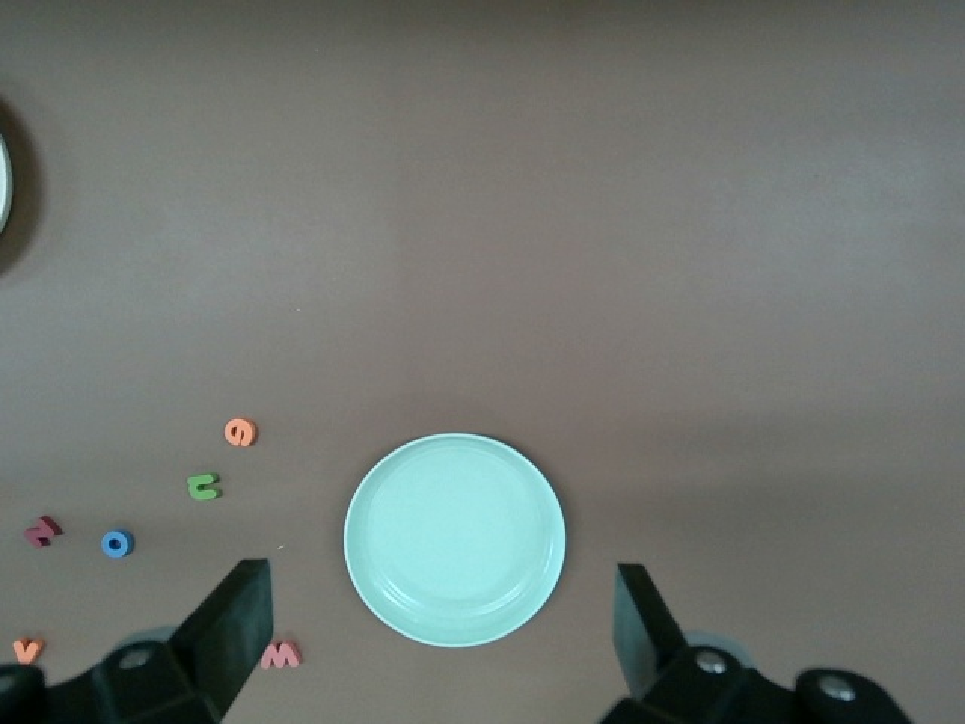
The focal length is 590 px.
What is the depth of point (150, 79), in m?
0.510
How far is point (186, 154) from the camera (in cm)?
51.5
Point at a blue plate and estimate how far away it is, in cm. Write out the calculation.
Location: (454, 524)
Endpoints: (344, 540), (564, 540)
Apparent size = 564 - 344 = 220 px
Physical size ~ 19.7 cm
Depth = focal length * physical size / apparent size = 590 * 19.7 / 220 = 52.8 cm
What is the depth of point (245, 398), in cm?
53.4
